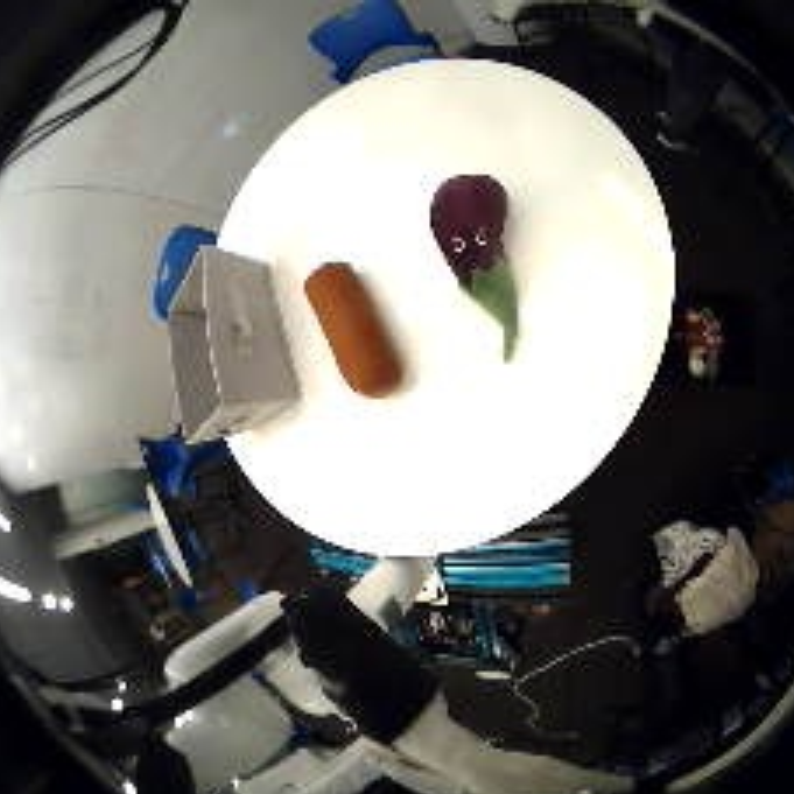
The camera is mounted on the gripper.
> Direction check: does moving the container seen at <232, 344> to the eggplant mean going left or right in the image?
right
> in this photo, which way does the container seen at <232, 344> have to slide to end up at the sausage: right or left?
right
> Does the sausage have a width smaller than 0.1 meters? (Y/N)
Y
